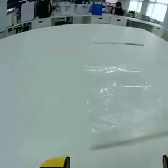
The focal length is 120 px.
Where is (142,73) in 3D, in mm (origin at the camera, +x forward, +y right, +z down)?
(344, 183, -39)

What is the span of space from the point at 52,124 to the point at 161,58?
1.776ft

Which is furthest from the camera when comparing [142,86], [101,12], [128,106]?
[101,12]

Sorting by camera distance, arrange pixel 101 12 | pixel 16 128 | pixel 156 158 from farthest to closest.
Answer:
pixel 101 12 → pixel 16 128 → pixel 156 158

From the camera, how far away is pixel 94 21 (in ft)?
6.959

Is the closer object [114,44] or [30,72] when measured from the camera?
[30,72]

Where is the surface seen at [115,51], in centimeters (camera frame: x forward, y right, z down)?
(47.3, 12.4, -13.7)

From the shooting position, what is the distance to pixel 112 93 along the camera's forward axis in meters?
0.263

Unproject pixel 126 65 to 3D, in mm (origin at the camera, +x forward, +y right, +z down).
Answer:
(375, 136, -63)

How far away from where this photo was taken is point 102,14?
6.932 feet

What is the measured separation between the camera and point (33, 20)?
5.771 ft

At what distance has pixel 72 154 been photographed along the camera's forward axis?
0.157m

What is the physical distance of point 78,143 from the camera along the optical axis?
171mm

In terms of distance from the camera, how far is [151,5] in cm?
392.9

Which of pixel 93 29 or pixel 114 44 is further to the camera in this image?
pixel 93 29

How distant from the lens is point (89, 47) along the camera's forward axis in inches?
19.95

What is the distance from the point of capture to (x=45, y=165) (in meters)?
0.083

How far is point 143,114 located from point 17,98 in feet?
0.963

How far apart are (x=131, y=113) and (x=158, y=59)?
0.386 meters

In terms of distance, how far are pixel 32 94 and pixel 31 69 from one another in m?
0.130

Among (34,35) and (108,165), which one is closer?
(108,165)

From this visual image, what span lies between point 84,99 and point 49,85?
0.343 feet

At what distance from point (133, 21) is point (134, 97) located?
2.997m
